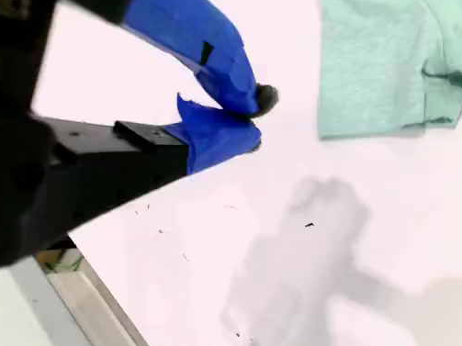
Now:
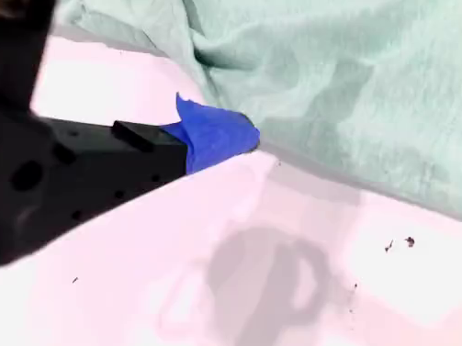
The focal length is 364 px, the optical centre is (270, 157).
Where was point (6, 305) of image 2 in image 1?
[207, 217]
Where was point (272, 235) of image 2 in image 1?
out of view
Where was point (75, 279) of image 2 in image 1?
[307, 223]
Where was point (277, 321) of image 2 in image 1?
out of view
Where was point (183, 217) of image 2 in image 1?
out of view
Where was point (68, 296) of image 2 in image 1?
[296, 238]
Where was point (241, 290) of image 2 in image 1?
out of view
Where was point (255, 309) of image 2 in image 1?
out of view
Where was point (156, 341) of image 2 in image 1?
[438, 332]
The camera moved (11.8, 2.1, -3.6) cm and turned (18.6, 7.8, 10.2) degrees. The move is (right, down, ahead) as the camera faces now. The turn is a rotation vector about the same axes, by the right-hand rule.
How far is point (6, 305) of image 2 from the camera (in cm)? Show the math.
In image 1: (207, 217)
Lens distortion: small
With the camera's turn undone = (207, 217) rotated by (-18.6, -7.8, -10.2) degrees = (168, 372)
Parallax in x = 168 − 6 = 162 px
Pixels from centre = 168 − 270 = -102 px
Depth = (focal length × move right − pixels from centre × move ahead) ÷ parallax = (364 × 11.8 − (-102) × (-3.6)) ÷ 162 = (4295.2 − 367.2) ÷ 162 = 3928 ÷ 162 = 24.2 cm
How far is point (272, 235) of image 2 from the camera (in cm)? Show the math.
In image 1: out of view, so can't triangulate
Estimated depth ≈ 14.7 cm
